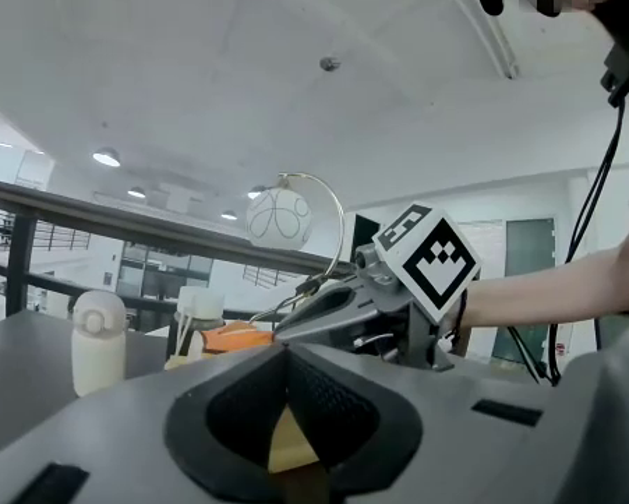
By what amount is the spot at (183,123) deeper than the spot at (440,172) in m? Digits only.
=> 0.59
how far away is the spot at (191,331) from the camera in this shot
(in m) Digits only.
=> 0.24
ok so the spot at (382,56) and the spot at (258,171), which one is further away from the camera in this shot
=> spot at (258,171)
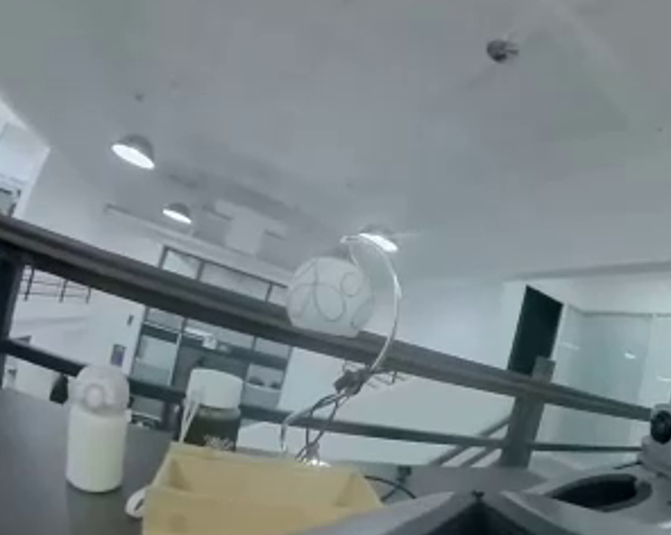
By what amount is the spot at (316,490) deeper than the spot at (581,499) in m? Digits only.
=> 0.28
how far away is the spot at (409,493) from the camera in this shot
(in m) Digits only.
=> 0.51
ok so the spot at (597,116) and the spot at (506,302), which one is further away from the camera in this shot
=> spot at (506,302)
